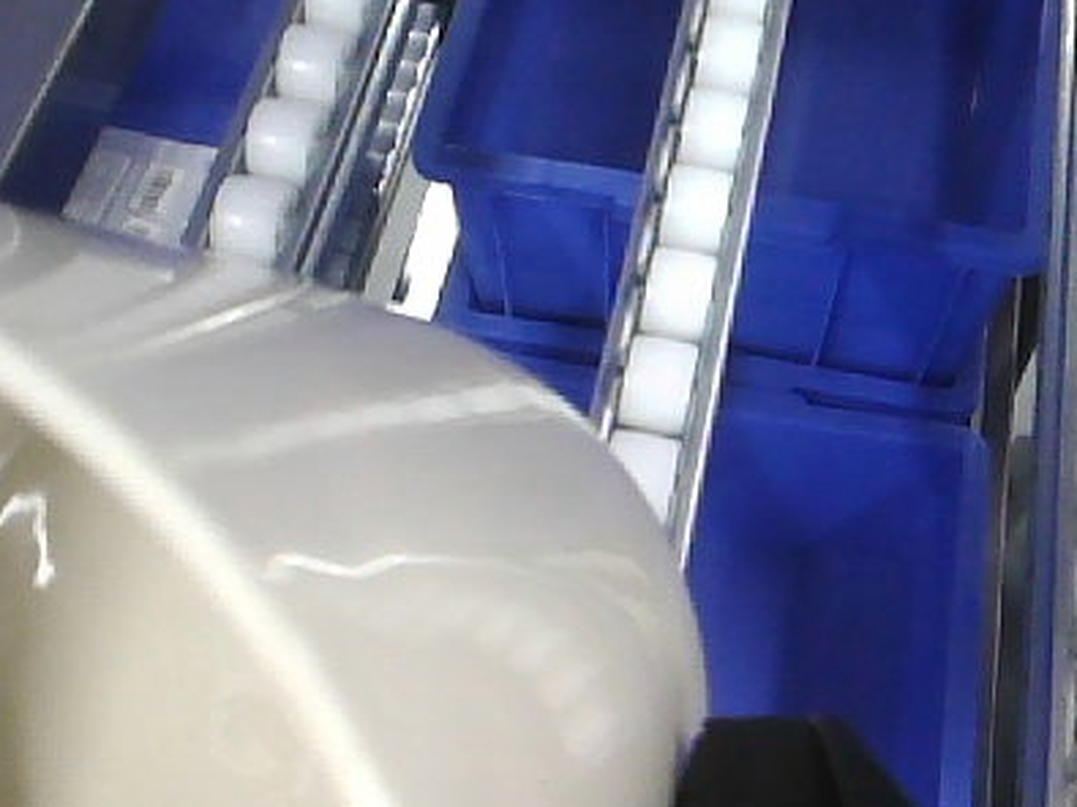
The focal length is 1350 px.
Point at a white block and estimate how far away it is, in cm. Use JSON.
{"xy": [658, 385], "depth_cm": 42.4}
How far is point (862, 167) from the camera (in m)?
0.887
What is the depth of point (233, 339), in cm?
9.2
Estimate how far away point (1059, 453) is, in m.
0.417
